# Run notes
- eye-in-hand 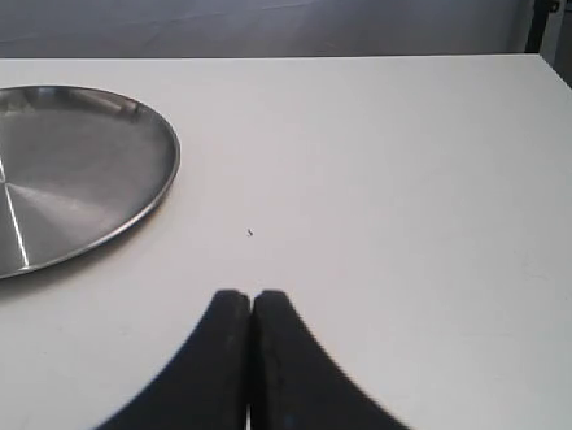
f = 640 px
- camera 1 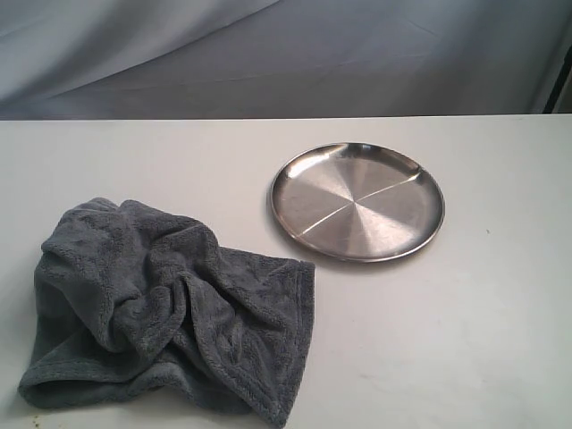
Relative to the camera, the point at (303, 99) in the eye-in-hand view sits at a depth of 592 millimeters.
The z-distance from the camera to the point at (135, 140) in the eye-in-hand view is 498 millimeters.
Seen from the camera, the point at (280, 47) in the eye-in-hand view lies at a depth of 961 millimeters.
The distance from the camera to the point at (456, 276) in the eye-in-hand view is 391 millimeters.
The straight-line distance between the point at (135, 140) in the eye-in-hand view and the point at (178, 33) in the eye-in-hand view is 487 millimeters.
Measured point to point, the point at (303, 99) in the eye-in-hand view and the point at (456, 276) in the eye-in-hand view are 261 millimeters apart.
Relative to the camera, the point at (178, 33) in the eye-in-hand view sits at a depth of 935 millimeters.
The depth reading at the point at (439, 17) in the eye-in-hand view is 938 millimeters.
